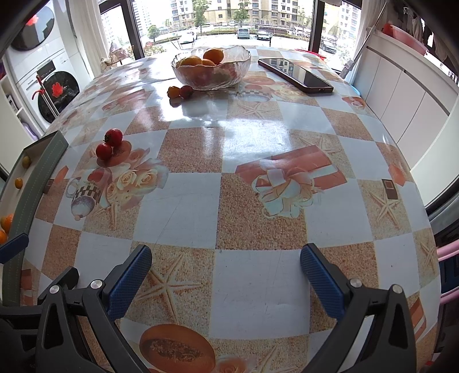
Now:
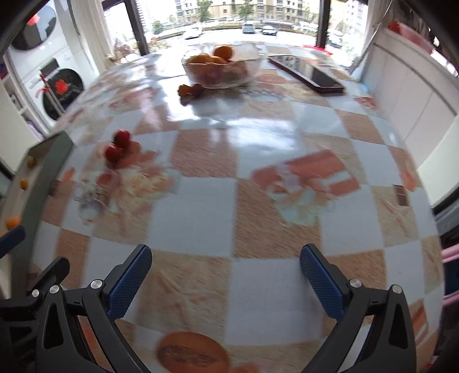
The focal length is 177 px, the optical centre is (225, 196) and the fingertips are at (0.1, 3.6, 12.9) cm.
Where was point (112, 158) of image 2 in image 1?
[104, 157]
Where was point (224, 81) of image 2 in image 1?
[214, 83]
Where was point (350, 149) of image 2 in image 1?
[336, 145]
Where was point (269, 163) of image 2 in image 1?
[255, 159]
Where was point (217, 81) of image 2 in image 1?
[207, 83]
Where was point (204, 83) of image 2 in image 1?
[194, 85]
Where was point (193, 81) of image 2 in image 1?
[183, 82]
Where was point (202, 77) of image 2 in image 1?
[193, 79]
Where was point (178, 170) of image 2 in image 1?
[167, 167]
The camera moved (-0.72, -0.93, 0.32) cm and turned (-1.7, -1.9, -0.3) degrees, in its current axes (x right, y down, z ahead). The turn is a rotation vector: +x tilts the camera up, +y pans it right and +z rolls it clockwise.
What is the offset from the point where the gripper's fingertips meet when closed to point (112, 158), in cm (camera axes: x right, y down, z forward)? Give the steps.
In image 1: (104, 157)
Lens distortion: too large to triangulate
Depth by eye ≈ 16.1 cm
Right of the camera ≈ -12.3 cm
Down from the camera ≈ -4.1 cm
Offset = (right, down, depth) - fingertips = (-12.3, -4.1, 16.1) - (0.1, 3.6, 12.9) = (-12.4, -7.7, 3.2) cm
Would the fingertips close on that exact spot? no
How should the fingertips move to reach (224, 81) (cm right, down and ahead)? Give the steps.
In image 1: (214, 83)
Lens distortion: too large to triangulate
Depth by eye ≈ 20.5 cm
Right of the camera ≈ -0.1 cm
Down from the camera ≈ -15.6 cm
Offset = (right, down, depth) - fingertips = (-0.1, -15.6, 20.5) - (0.1, 3.6, 12.9) = (-0.2, -19.2, 7.6) cm
Would the fingertips close on that exact spot? no
